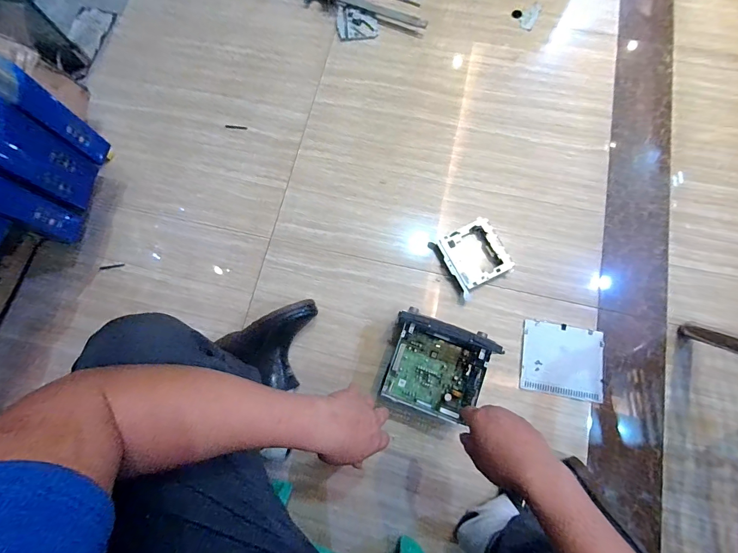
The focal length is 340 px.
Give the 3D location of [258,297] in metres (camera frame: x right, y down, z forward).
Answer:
(-0.268, 0.052, 0.820)

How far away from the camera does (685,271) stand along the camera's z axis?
2.713 feet

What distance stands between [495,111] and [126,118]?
1014mm

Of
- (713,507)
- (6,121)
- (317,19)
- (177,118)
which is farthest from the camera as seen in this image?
(317,19)

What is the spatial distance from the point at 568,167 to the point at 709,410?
61.2cm

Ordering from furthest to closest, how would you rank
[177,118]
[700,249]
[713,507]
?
[177,118] → [700,249] → [713,507]

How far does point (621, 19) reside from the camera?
101.9 cm

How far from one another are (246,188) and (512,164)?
69.6cm

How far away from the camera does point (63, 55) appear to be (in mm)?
992

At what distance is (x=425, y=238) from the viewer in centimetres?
84.4

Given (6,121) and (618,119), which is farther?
(618,119)

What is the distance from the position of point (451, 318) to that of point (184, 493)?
61.4 centimetres

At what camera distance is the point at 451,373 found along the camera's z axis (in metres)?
0.757

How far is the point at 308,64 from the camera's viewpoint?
0.995 metres

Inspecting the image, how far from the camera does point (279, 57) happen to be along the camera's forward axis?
3.321ft

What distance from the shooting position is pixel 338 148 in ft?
3.069

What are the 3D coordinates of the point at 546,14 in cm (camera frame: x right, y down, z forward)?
(53.0, -78.5, 102.8)

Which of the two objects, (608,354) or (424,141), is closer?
(608,354)

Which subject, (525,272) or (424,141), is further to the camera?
(424,141)

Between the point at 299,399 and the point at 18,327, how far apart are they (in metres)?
0.860

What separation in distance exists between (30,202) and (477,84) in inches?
43.52

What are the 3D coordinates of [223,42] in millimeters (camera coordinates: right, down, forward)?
(-444, -710, 1027)

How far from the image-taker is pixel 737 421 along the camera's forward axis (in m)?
0.740
